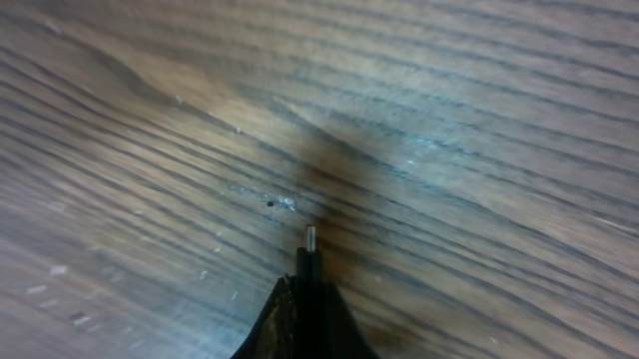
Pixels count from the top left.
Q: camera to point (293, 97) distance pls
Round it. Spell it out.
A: eleven centimetres
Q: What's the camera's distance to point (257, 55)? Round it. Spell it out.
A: eleven centimetres
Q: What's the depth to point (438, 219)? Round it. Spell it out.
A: eleven centimetres
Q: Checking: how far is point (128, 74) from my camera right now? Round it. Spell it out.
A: twelve centimetres
